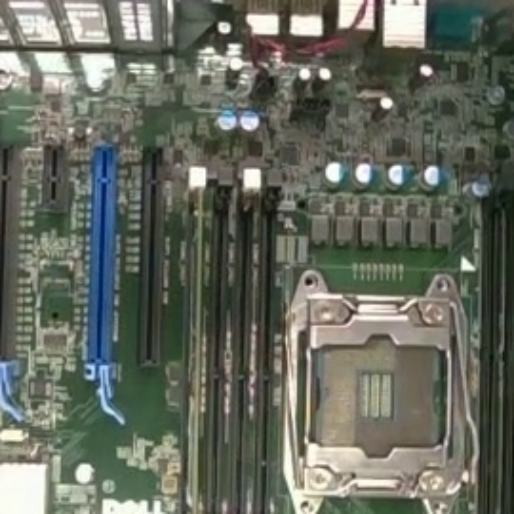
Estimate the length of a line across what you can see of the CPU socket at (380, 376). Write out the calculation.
Physical size ≈ 8.4 cm
Opposite edges: (379, 497), (382, 295)
Size in the image = sqrt((382 - 379)^2 + (497 - 295)^2) = 202 px
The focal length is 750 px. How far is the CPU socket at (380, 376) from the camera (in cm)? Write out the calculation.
Depth = focal length * physical size / size in the image = 750 * 8.4 / 202 = 31.2 cm
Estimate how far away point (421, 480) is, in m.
0.310
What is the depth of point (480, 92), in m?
0.321
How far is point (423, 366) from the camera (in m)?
0.314
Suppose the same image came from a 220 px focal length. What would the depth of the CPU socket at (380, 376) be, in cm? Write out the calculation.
Depth = focal length * physical size / size in the image = 220 * 8.4 / 202 = 9.1 cm
